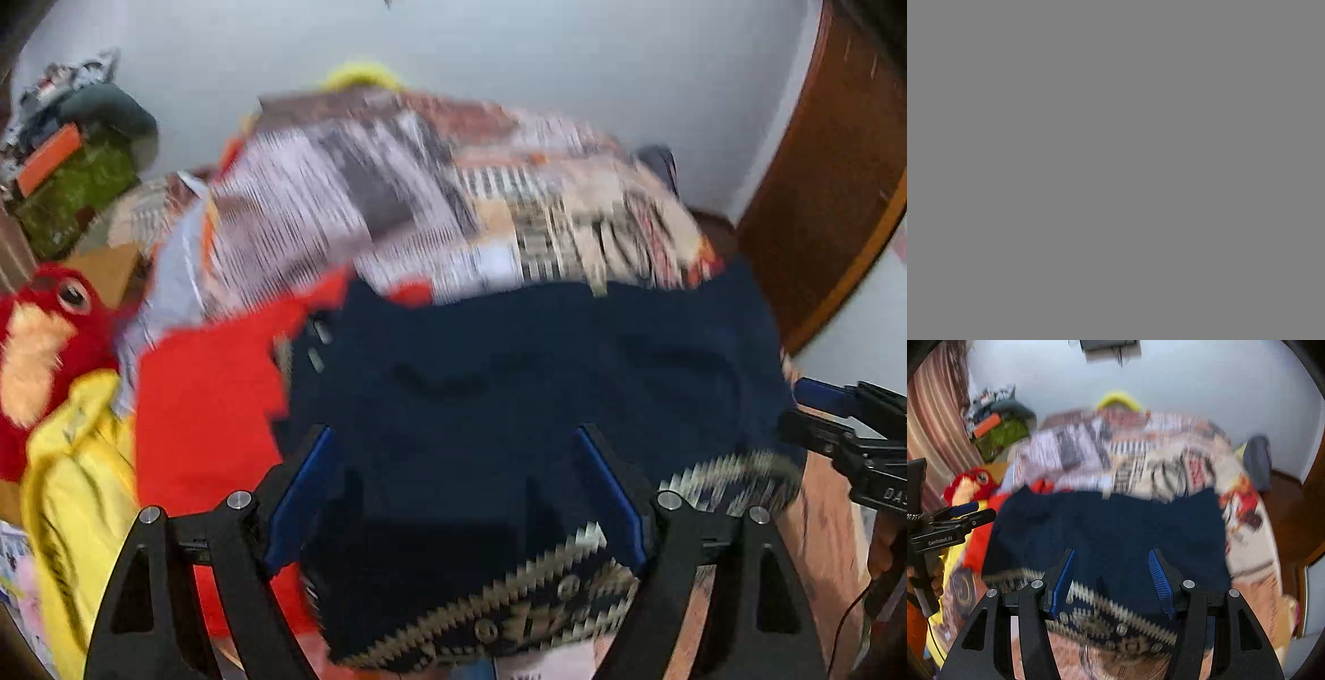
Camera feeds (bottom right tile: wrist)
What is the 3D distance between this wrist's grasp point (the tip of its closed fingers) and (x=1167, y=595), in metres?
0.064

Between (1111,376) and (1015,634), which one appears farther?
(1111,376)

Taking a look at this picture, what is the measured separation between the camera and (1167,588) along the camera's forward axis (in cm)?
7.3

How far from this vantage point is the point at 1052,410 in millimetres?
1229

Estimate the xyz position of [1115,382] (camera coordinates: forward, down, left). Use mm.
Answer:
(933, -993, -39)

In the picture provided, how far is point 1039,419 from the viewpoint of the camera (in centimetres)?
133.0

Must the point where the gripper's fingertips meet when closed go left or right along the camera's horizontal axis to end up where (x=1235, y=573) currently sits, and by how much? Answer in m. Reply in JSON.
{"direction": "right", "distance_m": 0.213}

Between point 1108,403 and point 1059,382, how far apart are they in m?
0.487

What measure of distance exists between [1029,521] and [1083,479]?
0.747 ft

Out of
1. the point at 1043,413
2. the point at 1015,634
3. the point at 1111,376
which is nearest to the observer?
the point at 1015,634

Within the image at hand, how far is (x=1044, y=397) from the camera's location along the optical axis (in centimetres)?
112.3

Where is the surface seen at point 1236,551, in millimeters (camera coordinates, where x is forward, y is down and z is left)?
(230, 73, -240)

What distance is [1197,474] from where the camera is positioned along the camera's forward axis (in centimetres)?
34.4

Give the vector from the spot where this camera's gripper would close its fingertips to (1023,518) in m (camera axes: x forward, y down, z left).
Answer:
(0.139, -0.025, 0.165)

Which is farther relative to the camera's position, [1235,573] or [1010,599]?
[1235,573]

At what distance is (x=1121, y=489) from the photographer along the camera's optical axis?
375 millimetres

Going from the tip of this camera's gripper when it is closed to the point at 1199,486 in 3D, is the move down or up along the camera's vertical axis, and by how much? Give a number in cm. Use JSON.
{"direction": "up", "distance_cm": 10.0}

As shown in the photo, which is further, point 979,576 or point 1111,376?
point 1111,376

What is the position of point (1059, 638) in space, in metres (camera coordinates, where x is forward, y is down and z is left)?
(0.167, 0.177, 0.072)

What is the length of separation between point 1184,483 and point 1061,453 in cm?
36.0

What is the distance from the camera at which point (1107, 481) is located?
0.408 metres

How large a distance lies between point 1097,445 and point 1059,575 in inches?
18.02

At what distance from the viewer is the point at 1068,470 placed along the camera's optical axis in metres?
0.456

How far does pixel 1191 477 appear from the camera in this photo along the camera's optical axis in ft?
1.122

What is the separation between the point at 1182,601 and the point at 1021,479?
554 mm

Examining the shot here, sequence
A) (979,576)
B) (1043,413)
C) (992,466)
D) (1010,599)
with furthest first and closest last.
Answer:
(1043,413)
(992,466)
(979,576)
(1010,599)

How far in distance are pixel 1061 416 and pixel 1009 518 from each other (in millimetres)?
448
